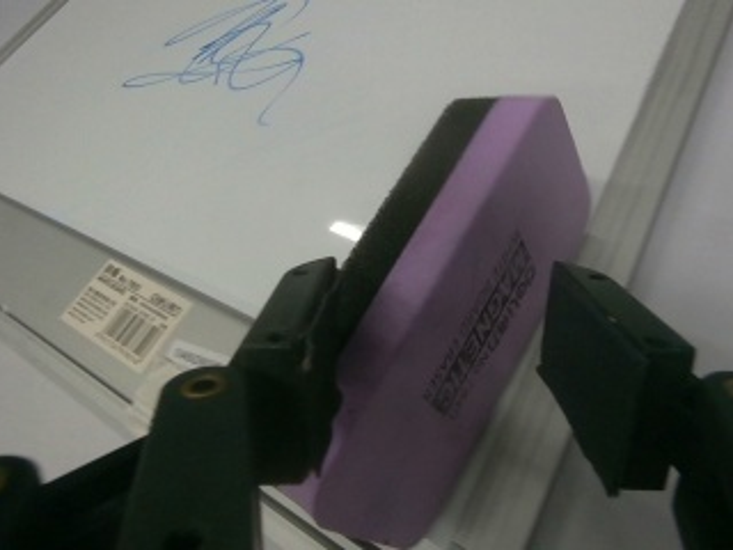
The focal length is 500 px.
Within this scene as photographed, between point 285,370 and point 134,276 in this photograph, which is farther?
point 134,276

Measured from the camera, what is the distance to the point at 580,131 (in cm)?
17.8

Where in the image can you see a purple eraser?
(470, 310)

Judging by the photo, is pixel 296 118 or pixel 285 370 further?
pixel 296 118

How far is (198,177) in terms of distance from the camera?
23.8 cm

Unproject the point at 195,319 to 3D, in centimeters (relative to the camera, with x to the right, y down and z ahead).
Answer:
(-6.3, 1.7, 18.7)

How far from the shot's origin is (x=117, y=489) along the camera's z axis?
0.064 metres

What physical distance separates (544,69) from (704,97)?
0.194 ft

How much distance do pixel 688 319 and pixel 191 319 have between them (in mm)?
166

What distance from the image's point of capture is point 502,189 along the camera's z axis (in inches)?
3.89

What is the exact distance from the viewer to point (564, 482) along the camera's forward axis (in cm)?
13.1

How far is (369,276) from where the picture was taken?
97 mm

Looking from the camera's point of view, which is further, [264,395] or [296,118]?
[296,118]

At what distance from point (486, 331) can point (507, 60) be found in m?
0.144

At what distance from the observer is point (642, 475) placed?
0.237 feet

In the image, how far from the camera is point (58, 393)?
0.678 feet

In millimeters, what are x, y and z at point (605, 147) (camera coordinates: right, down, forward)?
(85, -45, 172)

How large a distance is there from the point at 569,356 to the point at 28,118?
1.176 ft
